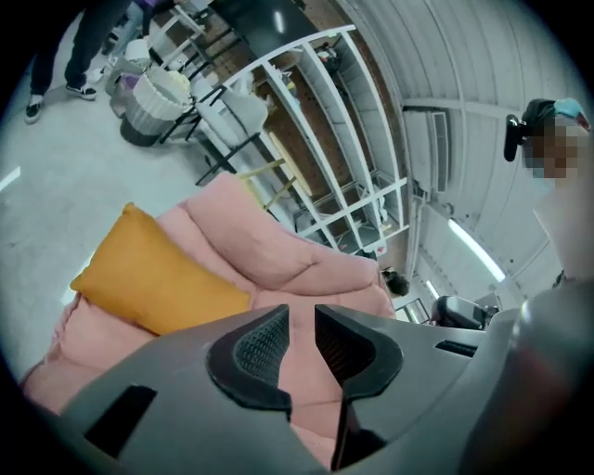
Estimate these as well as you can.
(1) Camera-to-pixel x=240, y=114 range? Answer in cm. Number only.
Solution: 98
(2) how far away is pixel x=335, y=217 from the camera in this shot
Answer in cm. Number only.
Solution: 200
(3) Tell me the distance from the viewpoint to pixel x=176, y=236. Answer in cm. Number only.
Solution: 28
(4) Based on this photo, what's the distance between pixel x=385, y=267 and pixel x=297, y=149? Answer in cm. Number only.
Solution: 447
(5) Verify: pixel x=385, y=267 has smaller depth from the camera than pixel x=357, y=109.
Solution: No.
